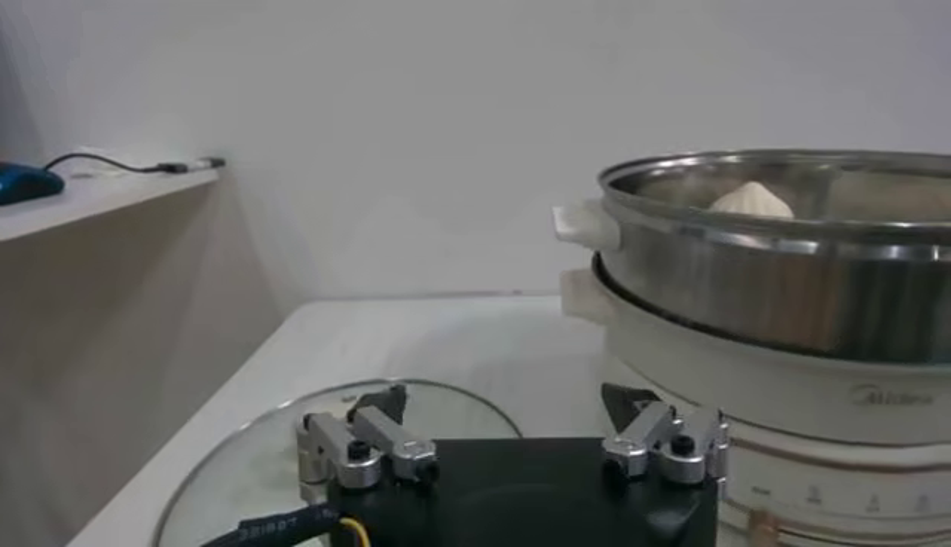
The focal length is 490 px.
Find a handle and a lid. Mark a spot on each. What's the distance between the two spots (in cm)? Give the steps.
Handle: at (586, 226), depth ≈ 34.8 cm
Lid: at (239, 486), depth ≈ 39.8 cm
Gap across the image ≈ 34.3 cm
Depth gap = 39.8 - 34.8 = 5.0 cm
Total distance = √(gap across the image² + depth gap²) = √(34.3² + 5.0²) = 34.7 cm
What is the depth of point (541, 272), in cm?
72.1
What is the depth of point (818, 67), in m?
0.594
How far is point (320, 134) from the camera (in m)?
0.674
